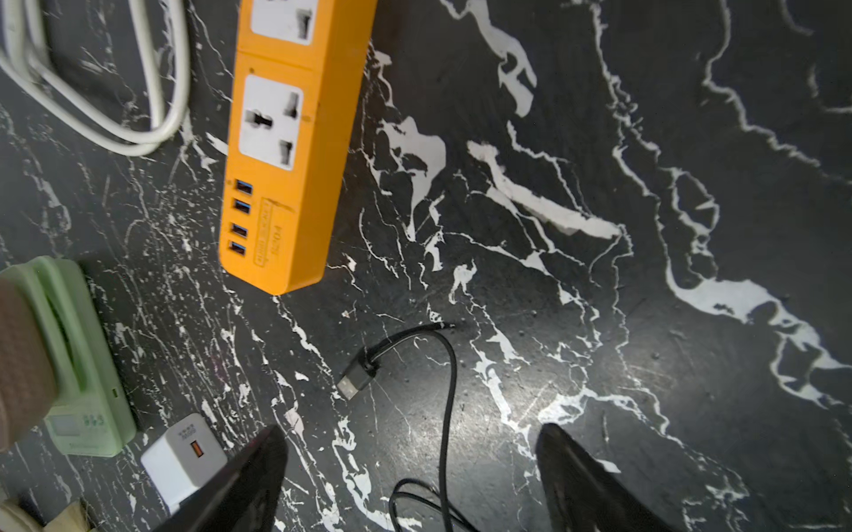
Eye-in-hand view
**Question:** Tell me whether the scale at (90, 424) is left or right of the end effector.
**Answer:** left

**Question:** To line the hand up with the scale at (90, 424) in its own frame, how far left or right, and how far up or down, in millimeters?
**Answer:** 310 to the left and 162 down

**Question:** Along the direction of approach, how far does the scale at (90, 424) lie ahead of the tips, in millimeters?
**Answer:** 127

